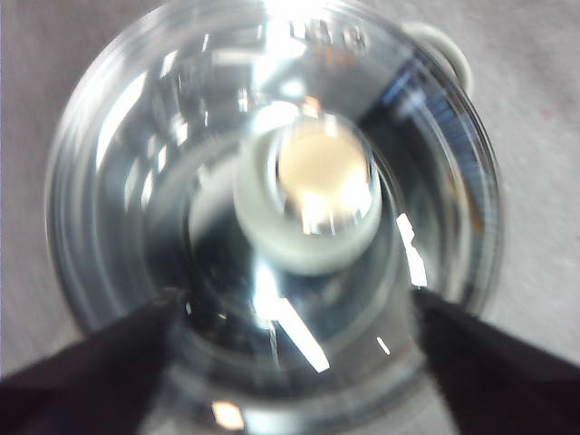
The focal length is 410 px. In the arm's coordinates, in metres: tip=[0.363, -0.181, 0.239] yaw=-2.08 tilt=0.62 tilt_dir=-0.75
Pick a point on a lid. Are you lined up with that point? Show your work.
Lid: pixel (144, 181)
Spot straight below the gripper: (254, 318)
Offset right in the image ~ -0.073 m
Offset up in the image ~ 0.081 m
Image right, in the arm's axes = (cos(yaw), sin(yaw)) = (cos(-2.08), sin(-2.08)) = (-0.487, -0.873)
Image up, in the arm's axes = (-sin(yaw), cos(yaw)) = (0.873, -0.487)
Move = offset right * image right + offset up * image up = -0.073 * (-0.487, -0.873) + 0.081 * (0.873, -0.487) = (0.106, 0.024) m
Target = tip + move = (0.363, -0.181) + (0.106, 0.024) = (0.469, -0.157) m
Length of the move = sqrt(0.106**2 + 0.024**2) = 0.109 m
Lined up (within 0.02 m)? 0.109 >= 0.02, so no
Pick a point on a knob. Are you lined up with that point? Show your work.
Knob: pixel (309, 194)
Spot straight below the gripper: (254, 318)
Offset right in the image ~ 0.009 m
Offset up in the image ~ 0.047 m
Image right, in the arm's axes = (cos(yaw), sin(yaw)) = (cos(-2.08), sin(-2.08)) = (-0.487, -0.873)
Image up, in the arm's axes = (-sin(yaw), cos(yaw)) = (0.873, -0.487)
Move = offset right * image right + offset up * image up = 0.009 * (-0.487, -0.873) + 0.047 * (0.873, -0.487) = (0.037, -0.031) m
Target = tip + move = (0.363, -0.181) + (0.037, -0.031) = (0.400, -0.212) m
Length of the move = sqrt(0.037**2 + (-0.031)**2) = 0.048 m
Lined up (within 0.02 m)? 0.048 >= 0.02, so no
